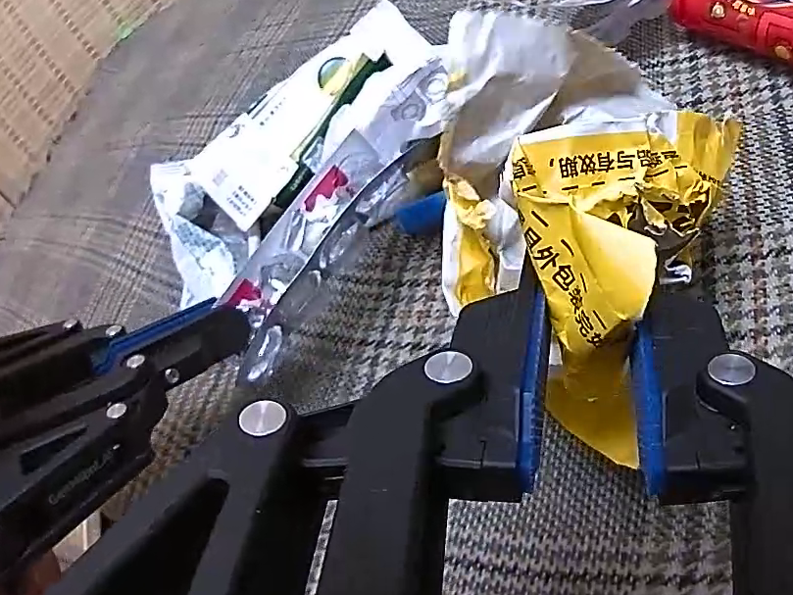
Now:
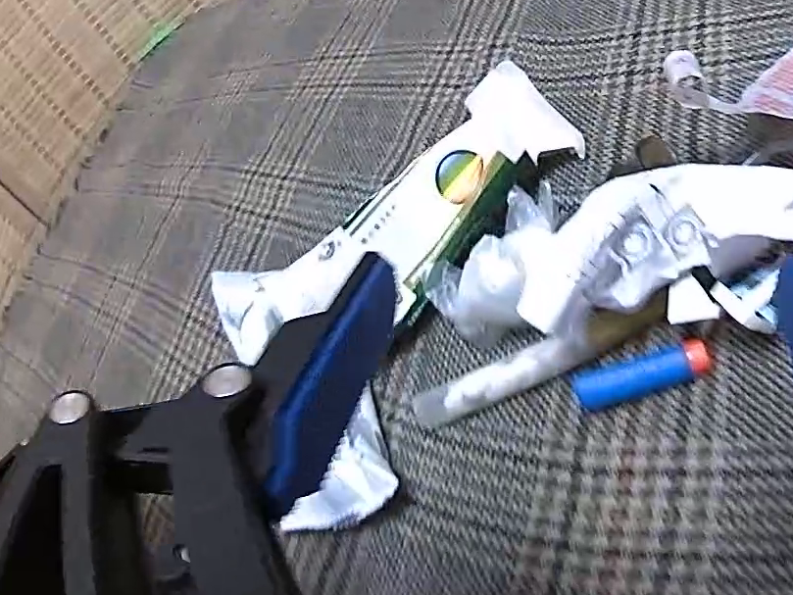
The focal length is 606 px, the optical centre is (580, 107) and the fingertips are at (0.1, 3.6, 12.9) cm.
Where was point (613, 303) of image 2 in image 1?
[420, 135]
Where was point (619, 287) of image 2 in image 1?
[423, 122]
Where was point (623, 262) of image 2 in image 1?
[426, 99]
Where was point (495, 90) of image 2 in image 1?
[371, 20]
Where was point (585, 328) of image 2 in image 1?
[406, 164]
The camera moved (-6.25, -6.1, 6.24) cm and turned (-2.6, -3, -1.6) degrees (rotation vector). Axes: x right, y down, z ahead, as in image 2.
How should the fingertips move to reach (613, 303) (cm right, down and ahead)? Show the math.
Match in image 1: (420, 135)
Lens distortion: small
Corrected for the turn = (420, 135) rotated by (2.6, 3, 1.6) degrees = (453, 103)
Shift in y = 103 − 303 = -200 px
Pixels from centre = 103 − 107 = -4 px
Depth = (focal length × move down − pixels from centre × move ahead) ÷ shift = (606 × (-6.1) − (-4) × 6.24) ÷ (-200) = (-3696.6 − (-24.96)) ÷ (-200) = -3671.64 ÷ (-200) = 18.4 cm
Right of the camera ≈ 1.0 cm
Down from the camera ≈ 6.2 cm
Offset = (right, down, depth) − fingertips = (1.0, 6.2, 18.4) − (0.1, 3.6, 12.9) = (0.9, 2.6, 5.5) cm
Between the fingers? no
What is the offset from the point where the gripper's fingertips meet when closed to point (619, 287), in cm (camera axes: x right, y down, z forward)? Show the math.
Match in image 1: (423, 122)
Lens distortion: small
Corrected for the turn = (423, 122) rotated by (2.6, 3, 1.6) degrees = (456, 91)
Shift in y = 91 − 287 = -196 px
Pixels from centre = 91 − 107 = -16 px
Depth = (focal length × move down − pixels from centre × move ahead) ÷ shift = (606 × (-6.1) − (-16) × 6.24) ÷ (-196) = (-3696.6 − (-99.84)) ÷ (-196) = -3596.76 ÷ (-196) = 18.4 cm
Right of the camera = (x − centre x) × depth ÷ focal length = (619 − 580) × 18.4 ÷ 606 = 1.2 cm
Down from the camera = (y − centre y) × depth ÷ focal length = (287 − 107) × 18.4 ÷ 606 = 5.5 cm
Offset = (right, down, depth) − fingertips = (1.2, 5.5, 18.4) − (0.1, 3.6, 12.9) = (1.1, 1.9, 5.5) cm
Between the fingers? no
